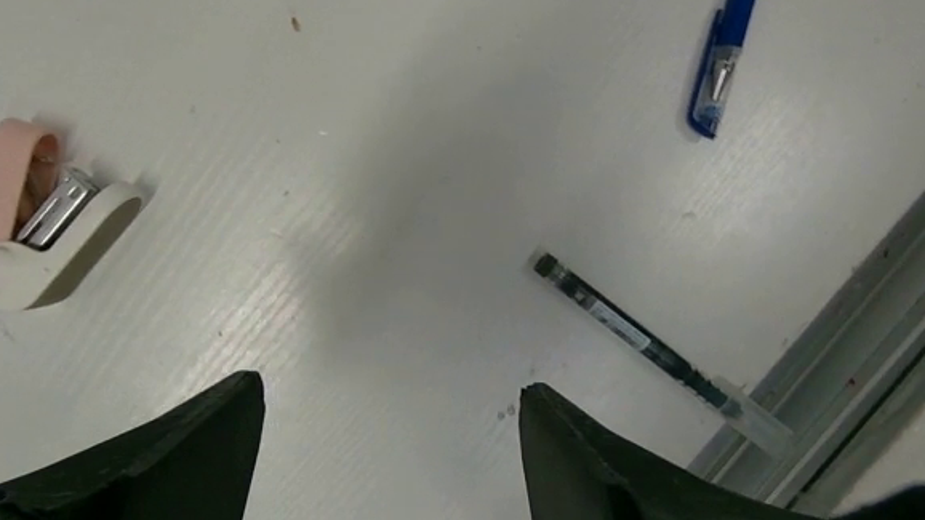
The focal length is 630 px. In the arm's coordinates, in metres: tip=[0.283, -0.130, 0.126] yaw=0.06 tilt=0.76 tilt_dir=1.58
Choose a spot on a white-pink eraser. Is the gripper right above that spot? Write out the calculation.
White-pink eraser: pixel (48, 236)
Where the gripper would land: (389, 325)
Error right in the picture ≈ -0.126 m
Error up in the picture ≈ 0.038 m
Picture right, in the arm's axes = (cos(yaw), sin(yaw)) = (cos(0.06), sin(0.06)) = (0.998, 0.060)
Picture up, in the arm's axes = (-sin(yaw), cos(yaw)) = (-0.060, 0.998)
Move = error right × picture right + error up × picture up = -0.126 × (0.998, 0.060) + 0.038 × (-0.060, 0.998) = (-0.128, 0.030) m
Target = tip + move = (0.283, -0.130) + (-0.128, 0.030) = (0.155, -0.100) m
Distance to move = √((-0.128)² + 0.030²) = 0.131 m
Lined up (within 0.02 m)? 0.131 ≥ 0.02, so no
